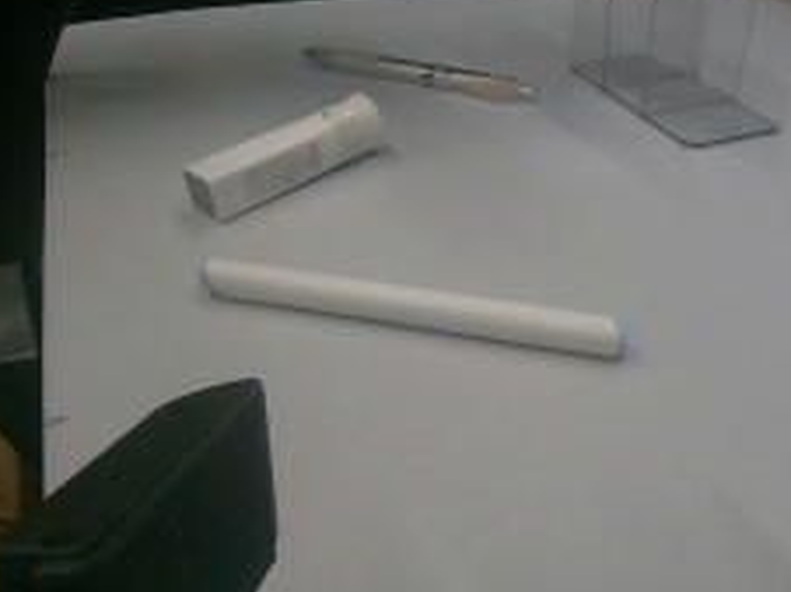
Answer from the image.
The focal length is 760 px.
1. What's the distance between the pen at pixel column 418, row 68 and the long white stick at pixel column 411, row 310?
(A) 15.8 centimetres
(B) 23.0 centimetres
(B)
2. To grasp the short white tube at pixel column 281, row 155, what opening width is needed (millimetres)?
25 millimetres
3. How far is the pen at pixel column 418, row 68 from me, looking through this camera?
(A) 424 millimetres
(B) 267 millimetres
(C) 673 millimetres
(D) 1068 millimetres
(A)
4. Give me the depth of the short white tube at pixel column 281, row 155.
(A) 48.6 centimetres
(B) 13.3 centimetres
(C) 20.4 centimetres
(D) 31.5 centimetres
(D)
